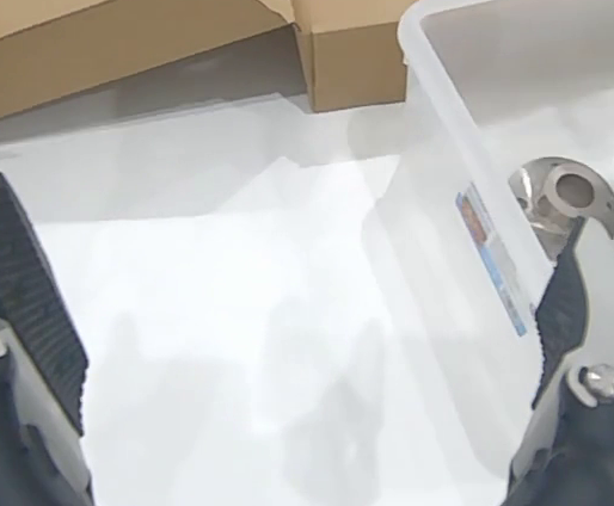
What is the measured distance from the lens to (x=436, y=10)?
0.770 feet

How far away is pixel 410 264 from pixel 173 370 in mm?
121

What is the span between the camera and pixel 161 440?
0.25 meters

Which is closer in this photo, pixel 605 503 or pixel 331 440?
pixel 605 503

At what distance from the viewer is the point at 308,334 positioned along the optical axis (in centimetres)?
26.7

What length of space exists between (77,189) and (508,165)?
227 mm

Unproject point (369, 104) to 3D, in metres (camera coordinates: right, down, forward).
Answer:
(0.035, -0.081, 0.312)

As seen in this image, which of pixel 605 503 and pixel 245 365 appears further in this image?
pixel 245 365

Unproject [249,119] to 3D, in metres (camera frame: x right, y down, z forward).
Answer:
(-0.032, -0.073, 0.309)

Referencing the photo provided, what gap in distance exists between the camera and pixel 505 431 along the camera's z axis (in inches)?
10.09

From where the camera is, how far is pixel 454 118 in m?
0.21

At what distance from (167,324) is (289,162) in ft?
0.34

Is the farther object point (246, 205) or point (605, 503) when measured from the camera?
point (246, 205)

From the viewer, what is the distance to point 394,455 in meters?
0.25

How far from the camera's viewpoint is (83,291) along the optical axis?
0.888ft

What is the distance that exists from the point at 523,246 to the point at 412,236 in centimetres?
9.6

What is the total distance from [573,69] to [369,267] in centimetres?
15.0

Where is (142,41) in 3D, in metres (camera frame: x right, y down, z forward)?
(-0.074, -0.096, 0.246)

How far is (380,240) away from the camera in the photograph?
0.938 ft

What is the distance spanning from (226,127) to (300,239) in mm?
77

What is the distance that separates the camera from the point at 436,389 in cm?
26.1
